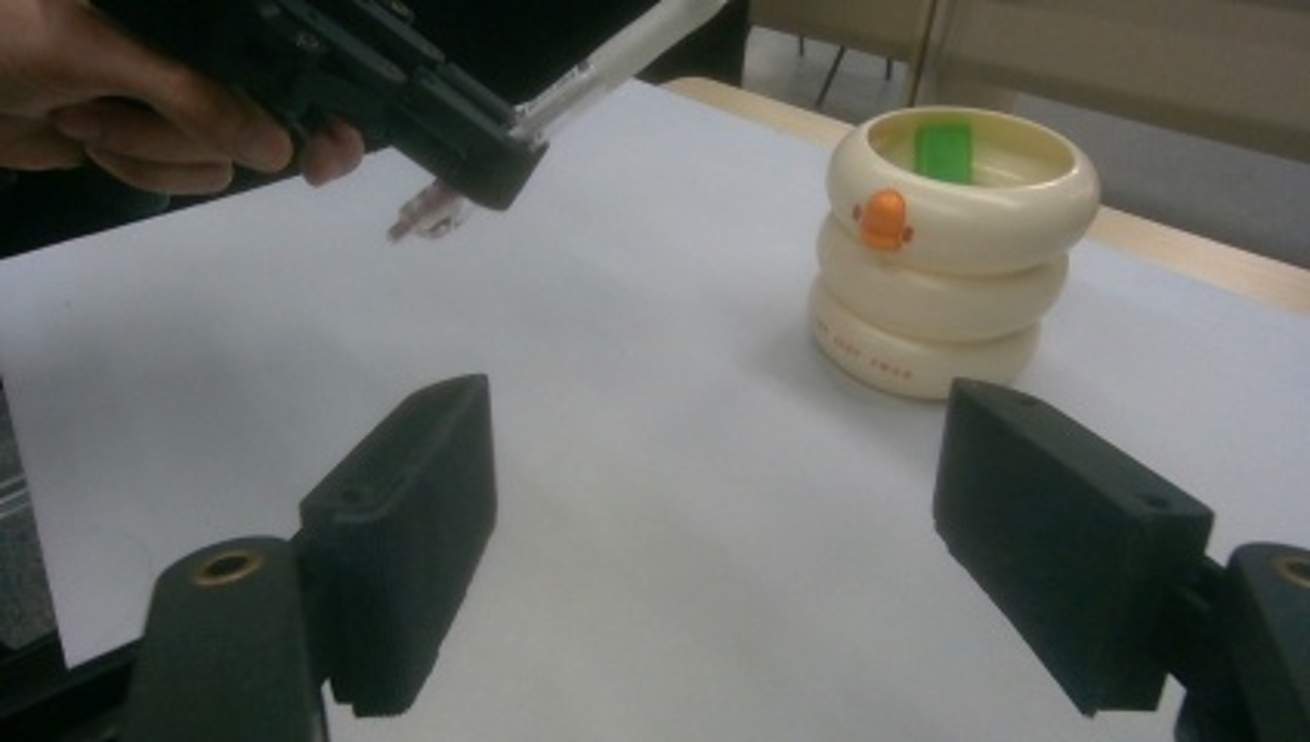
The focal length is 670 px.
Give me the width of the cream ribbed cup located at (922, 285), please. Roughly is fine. 0.10 m
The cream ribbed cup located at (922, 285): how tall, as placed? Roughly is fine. 0.10 m
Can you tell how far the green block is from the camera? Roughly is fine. 0.30 m
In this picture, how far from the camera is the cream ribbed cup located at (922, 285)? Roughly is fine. 0.26 m
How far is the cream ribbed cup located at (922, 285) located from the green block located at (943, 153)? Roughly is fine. 0.08 m
